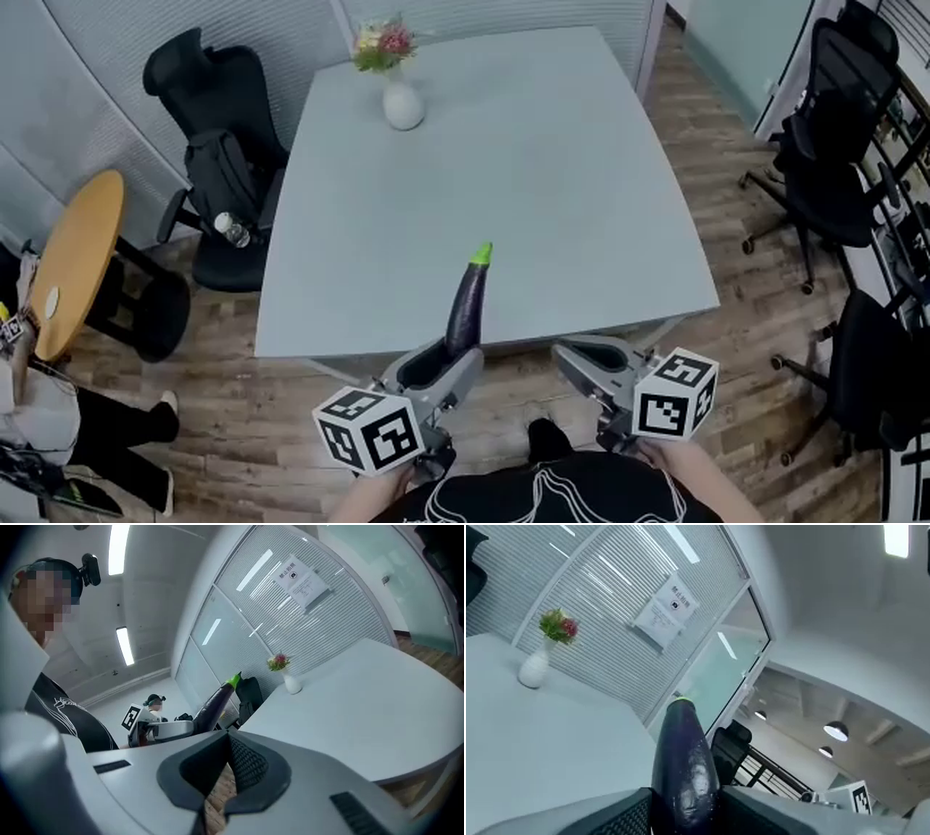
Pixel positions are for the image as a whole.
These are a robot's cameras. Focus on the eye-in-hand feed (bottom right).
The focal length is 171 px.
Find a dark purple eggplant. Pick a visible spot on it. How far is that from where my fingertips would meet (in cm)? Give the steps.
Where the fingertips would meet: at (702, 783), depth ≈ 11.0 cm
Dark purple eggplant: at (687, 785), depth ≈ 8.7 cm
Ahead = object depth - fingertip depth = 8.7 - 11.0 = -2.3 cm
Right of the fingertips ≈ -1.0 cm
Down from the fingertips ≈ -1.0 cm
Distance = sqrt(ahead^2 + right^2 + down^2) = sqrt((-2.3)^2 + (-1.0)^2 + (-1.0)^2) = 2.7 cm
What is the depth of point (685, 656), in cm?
144.3
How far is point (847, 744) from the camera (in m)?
4.347
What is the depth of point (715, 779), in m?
0.094
